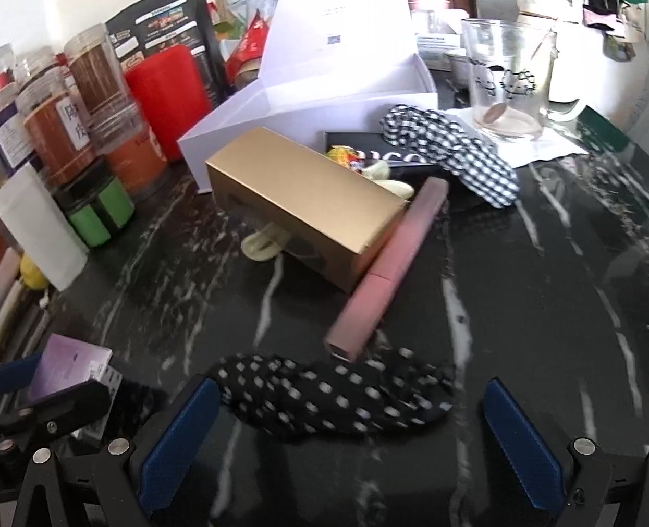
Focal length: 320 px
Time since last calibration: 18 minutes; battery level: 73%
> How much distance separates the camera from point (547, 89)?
0.191 metres
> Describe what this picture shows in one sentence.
A robot gripper with blue pads is open near a black polka-dot fabric item on a cluttered surface with a gold box, a pink stick-shaped item, spice-like jars, an open white box and a glass mug.
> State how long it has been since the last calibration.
It has been 18 minutes since the last calibration.
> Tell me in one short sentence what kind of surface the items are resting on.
They are on a dark, marble-patterned surface with white veins.
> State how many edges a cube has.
A cube has 12 edges.
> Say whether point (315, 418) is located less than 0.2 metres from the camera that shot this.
yep
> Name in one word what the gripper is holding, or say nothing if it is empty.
Nothing
